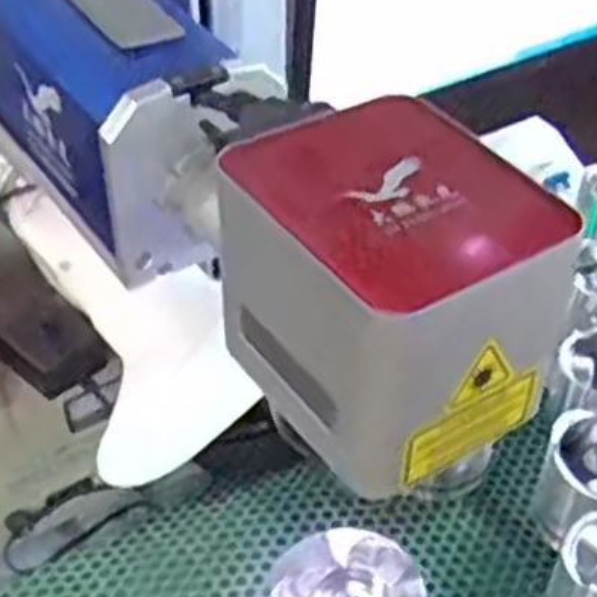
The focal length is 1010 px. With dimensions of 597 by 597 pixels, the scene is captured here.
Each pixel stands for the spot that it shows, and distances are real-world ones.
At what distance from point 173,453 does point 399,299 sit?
34.6cm

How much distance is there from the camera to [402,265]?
351 mm

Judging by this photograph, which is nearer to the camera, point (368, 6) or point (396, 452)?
point (396, 452)

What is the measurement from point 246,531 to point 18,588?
16.6cm

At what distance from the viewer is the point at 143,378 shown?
63.8 cm

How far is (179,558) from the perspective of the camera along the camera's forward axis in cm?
73.6

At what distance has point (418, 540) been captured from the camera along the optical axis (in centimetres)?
74.7

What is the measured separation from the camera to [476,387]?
0.38 meters

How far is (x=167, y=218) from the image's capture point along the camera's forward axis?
507 millimetres

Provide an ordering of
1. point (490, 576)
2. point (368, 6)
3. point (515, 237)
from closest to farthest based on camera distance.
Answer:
point (515, 237)
point (490, 576)
point (368, 6)

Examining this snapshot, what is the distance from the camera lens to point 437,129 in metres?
0.42

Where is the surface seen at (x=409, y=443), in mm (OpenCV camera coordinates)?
(43, 55, 380)

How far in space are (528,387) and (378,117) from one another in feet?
0.42

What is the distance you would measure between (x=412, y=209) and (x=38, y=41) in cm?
26.4

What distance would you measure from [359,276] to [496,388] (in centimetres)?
8.7

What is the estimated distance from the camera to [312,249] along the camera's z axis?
0.35m

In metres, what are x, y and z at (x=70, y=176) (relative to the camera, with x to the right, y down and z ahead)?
(-0.121, -0.064, 0.547)

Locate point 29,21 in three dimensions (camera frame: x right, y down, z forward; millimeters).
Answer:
(-144, -148, 557)

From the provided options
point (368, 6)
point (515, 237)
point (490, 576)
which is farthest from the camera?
point (368, 6)

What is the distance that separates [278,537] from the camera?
73.9cm

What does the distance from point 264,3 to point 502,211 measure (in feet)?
1.07
